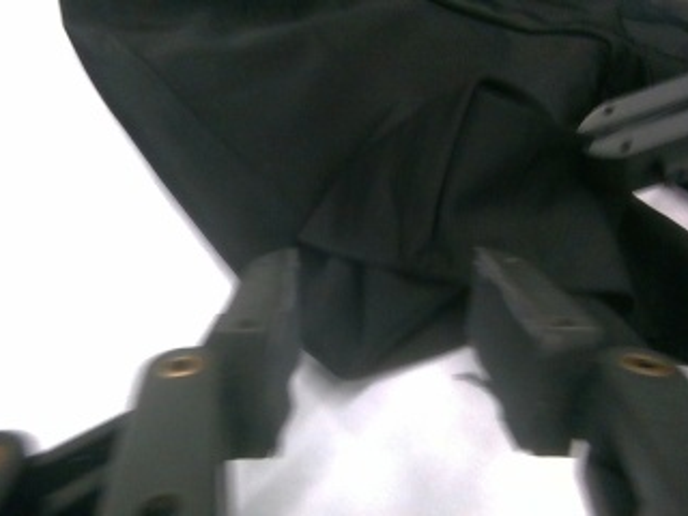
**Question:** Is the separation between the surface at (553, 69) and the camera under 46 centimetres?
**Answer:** Yes

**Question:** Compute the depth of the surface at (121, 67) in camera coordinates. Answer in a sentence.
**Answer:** Relative to the camera, the surface at (121, 67) sits at a depth of 17.4 centimetres.

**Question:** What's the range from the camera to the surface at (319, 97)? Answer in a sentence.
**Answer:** Looking through the camera, the surface at (319, 97) is about 17.8 centimetres away.

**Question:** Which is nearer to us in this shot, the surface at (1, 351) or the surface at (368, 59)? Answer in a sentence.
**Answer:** In the comparison between the surface at (1, 351) and the surface at (368, 59), the closer to the camera is the surface at (1, 351).

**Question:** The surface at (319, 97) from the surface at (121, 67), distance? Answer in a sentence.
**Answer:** The vector from the surface at (319, 97) to the surface at (121, 67) has a length of 7.5 centimetres.

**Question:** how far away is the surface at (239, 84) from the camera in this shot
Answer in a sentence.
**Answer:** Measured from the camera, the surface at (239, 84) is 17.5 centimetres away.

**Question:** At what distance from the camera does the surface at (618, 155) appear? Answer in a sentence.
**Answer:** The surface at (618, 155) appears at a camera distance of 13.3 centimetres.

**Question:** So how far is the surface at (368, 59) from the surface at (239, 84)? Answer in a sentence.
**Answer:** From the surface at (368, 59) to the surface at (239, 84) it is 5.7 centimetres.

